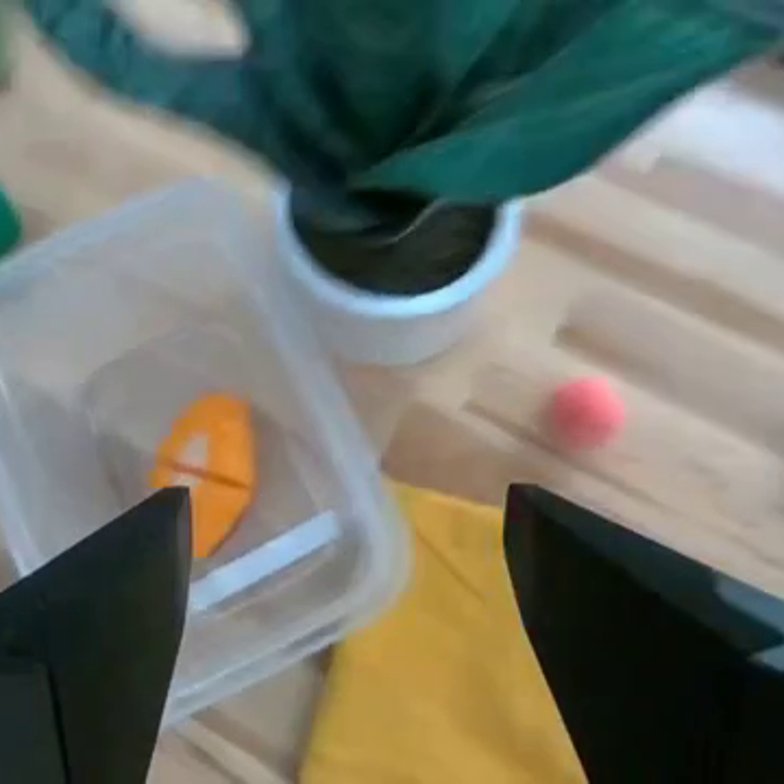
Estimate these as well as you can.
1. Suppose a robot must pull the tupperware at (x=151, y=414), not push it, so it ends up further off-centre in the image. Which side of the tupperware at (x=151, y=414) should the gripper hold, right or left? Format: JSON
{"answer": "left"}
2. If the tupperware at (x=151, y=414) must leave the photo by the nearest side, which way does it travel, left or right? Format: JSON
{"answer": "left"}
